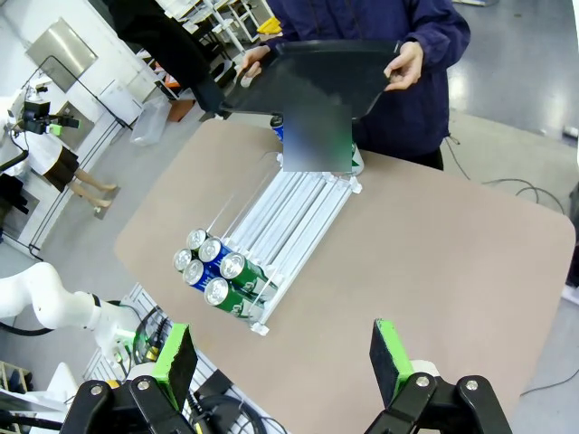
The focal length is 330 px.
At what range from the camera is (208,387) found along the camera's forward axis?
78.1 cm

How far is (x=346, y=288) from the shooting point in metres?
0.615

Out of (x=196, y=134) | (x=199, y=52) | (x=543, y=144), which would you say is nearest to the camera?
(x=196, y=134)

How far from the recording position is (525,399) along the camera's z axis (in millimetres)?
952

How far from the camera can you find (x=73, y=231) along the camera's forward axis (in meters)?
3.194

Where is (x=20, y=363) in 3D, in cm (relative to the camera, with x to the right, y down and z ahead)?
(-317.7, 163.8, 268.1)

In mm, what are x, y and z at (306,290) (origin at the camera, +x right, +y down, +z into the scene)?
(31, 131, 649)

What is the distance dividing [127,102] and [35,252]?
2400mm

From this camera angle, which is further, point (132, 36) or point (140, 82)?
point (140, 82)

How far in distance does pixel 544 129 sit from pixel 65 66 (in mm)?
4634

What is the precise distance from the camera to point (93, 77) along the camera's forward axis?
330.0 cm

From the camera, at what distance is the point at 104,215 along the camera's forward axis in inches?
116.77

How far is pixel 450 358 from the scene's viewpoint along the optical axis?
470mm

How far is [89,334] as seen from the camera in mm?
2303

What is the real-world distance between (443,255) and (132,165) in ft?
10.848

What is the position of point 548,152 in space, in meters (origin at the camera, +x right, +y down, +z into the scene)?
(1.397, -0.392, 1.368)

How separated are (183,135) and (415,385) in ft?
10.255

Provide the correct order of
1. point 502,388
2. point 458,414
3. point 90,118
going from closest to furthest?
point 458,414, point 502,388, point 90,118

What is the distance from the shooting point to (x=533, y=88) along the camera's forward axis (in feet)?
5.176

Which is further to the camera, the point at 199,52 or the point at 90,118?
the point at 90,118

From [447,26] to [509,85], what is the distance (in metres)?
1.667

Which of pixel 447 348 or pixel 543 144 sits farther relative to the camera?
pixel 543 144

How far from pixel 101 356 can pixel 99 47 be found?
3.831m
